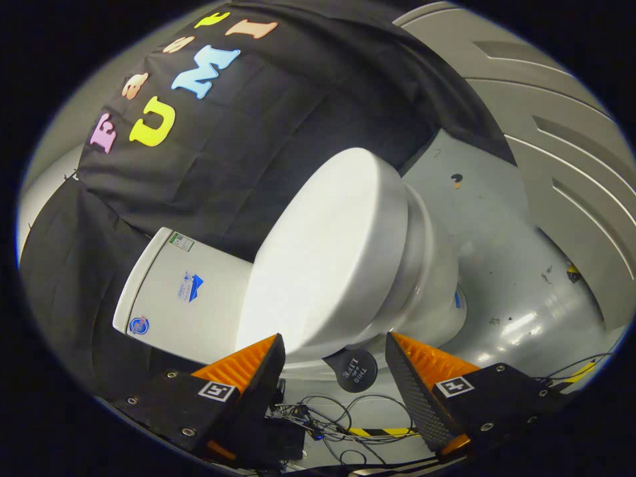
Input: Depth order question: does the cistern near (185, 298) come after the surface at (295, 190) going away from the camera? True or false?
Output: False.
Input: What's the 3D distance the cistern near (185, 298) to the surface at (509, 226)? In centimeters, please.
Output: 84.2 cm.
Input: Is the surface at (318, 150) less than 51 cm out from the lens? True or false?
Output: False.
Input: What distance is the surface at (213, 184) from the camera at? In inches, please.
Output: 41.6 in.
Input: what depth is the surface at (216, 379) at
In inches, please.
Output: 3.0 in.
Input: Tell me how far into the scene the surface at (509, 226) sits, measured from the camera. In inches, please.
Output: 16.2 in.
